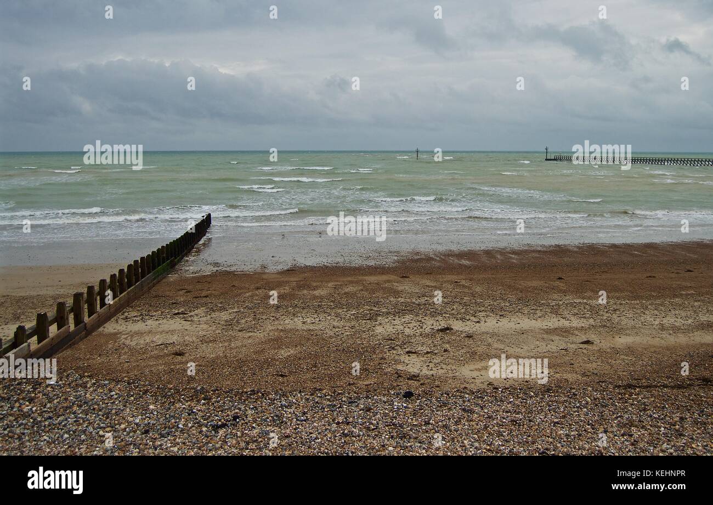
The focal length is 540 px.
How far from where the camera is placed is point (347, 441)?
20.2 ft

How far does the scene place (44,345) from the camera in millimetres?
8297

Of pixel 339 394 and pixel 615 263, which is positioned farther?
pixel 615 263

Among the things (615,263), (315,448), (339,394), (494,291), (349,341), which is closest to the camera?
(315,448)

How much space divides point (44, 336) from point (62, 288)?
6.27 m

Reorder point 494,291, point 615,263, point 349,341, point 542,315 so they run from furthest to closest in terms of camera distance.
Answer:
point 615,263 > point 494,291 > point 542,315 > point 349,341

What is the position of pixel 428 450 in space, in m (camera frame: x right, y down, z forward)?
(0.79, 2.18, 5.99)

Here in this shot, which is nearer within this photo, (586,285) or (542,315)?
(542,315)

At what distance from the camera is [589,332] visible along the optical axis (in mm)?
10328

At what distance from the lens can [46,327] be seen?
8.38m

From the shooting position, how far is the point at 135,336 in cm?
995

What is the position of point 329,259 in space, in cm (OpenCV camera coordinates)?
(-90, 24, 1795)

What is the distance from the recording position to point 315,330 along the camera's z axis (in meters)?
10.4

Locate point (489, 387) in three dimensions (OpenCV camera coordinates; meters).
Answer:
(1.89, 1.91, 7.72)

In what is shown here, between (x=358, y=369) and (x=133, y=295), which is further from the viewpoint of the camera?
(x=133, y=295)

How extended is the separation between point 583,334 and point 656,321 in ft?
6.78

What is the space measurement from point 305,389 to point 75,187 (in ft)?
153

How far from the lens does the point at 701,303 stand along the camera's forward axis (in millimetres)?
12500

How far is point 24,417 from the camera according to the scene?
6.59 m

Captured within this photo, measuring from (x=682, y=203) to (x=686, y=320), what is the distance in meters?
32.0

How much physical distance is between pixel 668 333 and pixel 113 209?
30.0 meters

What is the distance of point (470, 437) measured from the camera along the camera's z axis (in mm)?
6266

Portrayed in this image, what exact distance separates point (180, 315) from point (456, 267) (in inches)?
339
